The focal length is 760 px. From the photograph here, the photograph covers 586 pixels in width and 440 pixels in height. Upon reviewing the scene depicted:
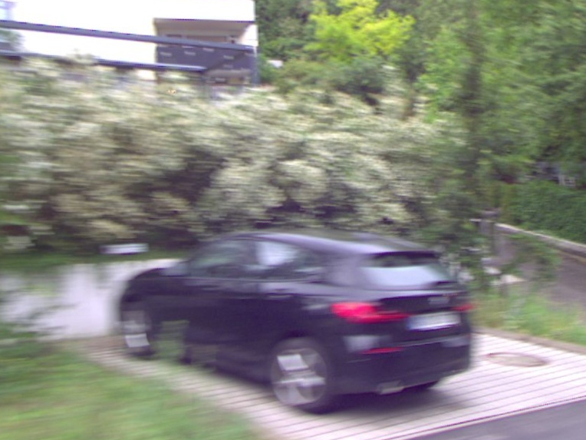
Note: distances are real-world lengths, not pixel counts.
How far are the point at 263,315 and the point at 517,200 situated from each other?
1688 centimetres

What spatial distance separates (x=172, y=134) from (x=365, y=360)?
5596 millimetres

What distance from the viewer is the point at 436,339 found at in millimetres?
6312

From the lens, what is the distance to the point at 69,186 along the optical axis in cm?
1002

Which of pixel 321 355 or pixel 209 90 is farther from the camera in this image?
pixel 209 90

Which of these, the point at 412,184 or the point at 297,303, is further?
the point at 412,184

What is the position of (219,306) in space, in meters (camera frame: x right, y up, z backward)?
(-0.68, -0.78, -7.07)

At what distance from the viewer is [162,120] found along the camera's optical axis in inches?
390

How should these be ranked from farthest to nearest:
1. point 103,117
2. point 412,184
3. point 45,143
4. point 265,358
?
1. point 412,184
2. point 103,117
3. point 45,143
4. point 265,358

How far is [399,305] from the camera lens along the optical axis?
600 centimetres

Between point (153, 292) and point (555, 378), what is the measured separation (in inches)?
166

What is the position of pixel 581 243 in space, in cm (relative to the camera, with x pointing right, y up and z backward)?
(710, -57, -1886)

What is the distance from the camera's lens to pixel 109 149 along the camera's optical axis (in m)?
10.1

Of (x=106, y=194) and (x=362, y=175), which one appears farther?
(x=362, y=175)

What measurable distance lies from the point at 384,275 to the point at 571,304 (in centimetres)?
647

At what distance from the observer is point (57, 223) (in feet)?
31.5

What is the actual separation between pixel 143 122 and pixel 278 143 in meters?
2.01

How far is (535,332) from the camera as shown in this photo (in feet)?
33.0

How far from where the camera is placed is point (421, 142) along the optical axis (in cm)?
1241

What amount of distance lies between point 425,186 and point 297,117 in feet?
7.95

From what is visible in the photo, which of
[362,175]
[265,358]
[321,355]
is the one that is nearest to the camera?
[321,355]

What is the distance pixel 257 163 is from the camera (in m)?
10.6

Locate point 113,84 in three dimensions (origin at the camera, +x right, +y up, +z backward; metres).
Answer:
(-2.57, 1.87, -10.96)
